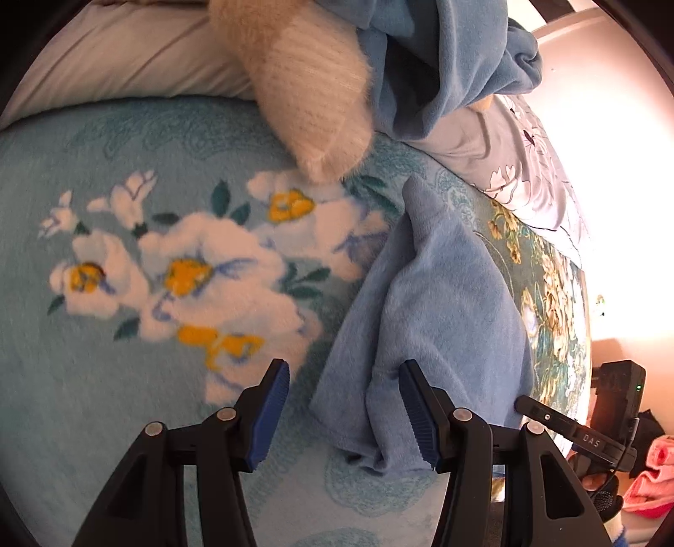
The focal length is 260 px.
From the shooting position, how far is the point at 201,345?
0.400 ft

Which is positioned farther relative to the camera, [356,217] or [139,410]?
[356,217]

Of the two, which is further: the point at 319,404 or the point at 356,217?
the point at 356,217

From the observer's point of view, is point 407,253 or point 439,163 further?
point 439,163

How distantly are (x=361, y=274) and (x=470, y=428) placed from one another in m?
0.117

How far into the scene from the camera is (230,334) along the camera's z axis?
0.426 ft

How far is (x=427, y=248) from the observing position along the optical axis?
5.16 inches

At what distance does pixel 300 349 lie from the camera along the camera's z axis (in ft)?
0.474

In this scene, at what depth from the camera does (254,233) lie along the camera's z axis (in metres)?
0.144

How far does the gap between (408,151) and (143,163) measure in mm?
217

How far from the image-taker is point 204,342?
12.3 cm

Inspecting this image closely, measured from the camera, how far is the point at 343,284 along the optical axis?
0.528 ft

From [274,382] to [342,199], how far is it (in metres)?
0.128

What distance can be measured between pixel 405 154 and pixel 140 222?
21.5 centimetres

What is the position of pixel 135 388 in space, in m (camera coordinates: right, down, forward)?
(-0.110, 0.052, 0.099)

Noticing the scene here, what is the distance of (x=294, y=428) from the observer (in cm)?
13.4

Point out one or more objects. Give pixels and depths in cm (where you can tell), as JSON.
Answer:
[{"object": "grey flowered pillow", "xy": [527, 160]}, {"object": "flowered teal blanket", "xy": [127, 379], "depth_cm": 9.8}, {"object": "darker blue garment", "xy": [442, 63]}, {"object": "light blue fleece garment", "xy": [438, 312], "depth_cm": 12.9}]

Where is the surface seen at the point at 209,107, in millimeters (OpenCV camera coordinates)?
(-97, -137, 137)
